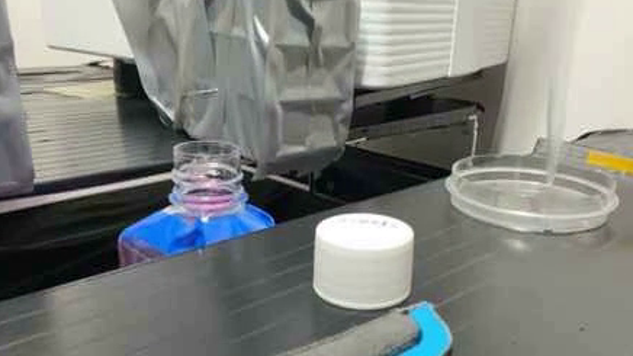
Please check if the white cap's width goes beyond 1 inch. Yes.
From the camera, how far is the uncapped bottle? I need it in inches. Round it. Approx. 12 inches.
What's the camera's distance to the white cap? I need it in inches. Round it. Approx. 9 inches.
